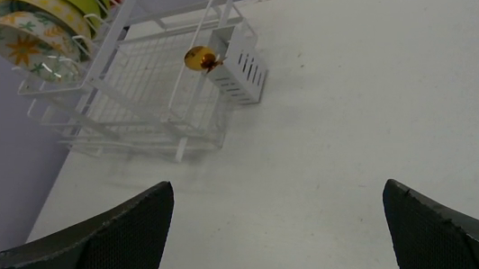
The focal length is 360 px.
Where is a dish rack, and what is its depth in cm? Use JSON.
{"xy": [133, 51], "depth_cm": 90.5}
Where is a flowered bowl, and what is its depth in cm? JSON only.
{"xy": [35, 44], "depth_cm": 45.5}
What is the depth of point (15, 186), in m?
0.77
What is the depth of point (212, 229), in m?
0.56
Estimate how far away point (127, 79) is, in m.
0.86
